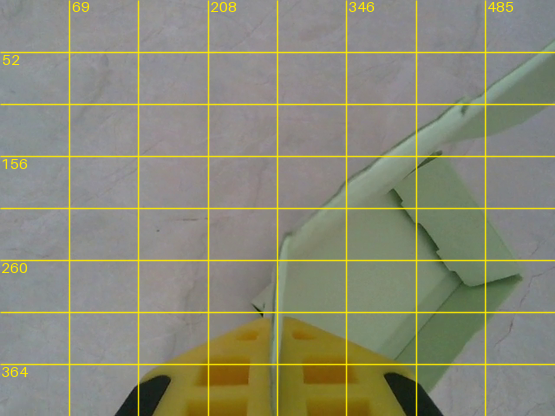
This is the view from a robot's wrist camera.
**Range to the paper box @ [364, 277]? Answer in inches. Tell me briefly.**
9.5 inches from the camera.

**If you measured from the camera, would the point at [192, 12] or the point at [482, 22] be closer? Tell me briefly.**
The point at [192, 12], I think.

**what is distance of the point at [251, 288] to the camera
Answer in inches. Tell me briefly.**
Looks like 9.1 inches.

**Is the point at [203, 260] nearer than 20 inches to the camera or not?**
Yes

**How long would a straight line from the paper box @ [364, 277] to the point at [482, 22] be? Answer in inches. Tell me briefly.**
~11.3 inches

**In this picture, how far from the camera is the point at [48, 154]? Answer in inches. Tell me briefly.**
It's about 8.9 inches away.

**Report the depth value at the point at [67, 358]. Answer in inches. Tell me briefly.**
I'd say 7.9 inches.

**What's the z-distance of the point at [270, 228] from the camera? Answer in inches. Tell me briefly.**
9.6 inches, roughly.

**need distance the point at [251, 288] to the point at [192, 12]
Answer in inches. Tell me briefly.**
Estimated: 8.8 inches.

